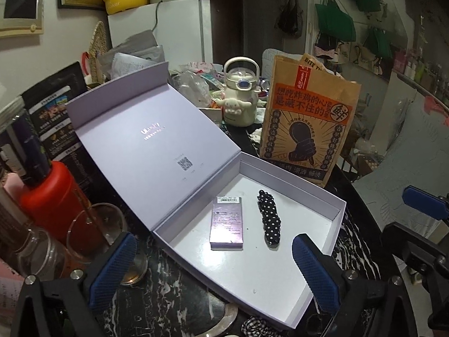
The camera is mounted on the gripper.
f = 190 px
If someone who confuses left with right were asked to point at the object on the left here, which would they point at, the cream cartoon kettle or the red-lidded jar?
The cream cartoon kettle
With columns numbered from the left edge, is the column shift that would bring the red-lidded jar to the centre positive or negative?
Positive
Which image half, left or right, should the arm drop a lid in so it shares a side with the brown paper bag located at (308, 124)?
Right
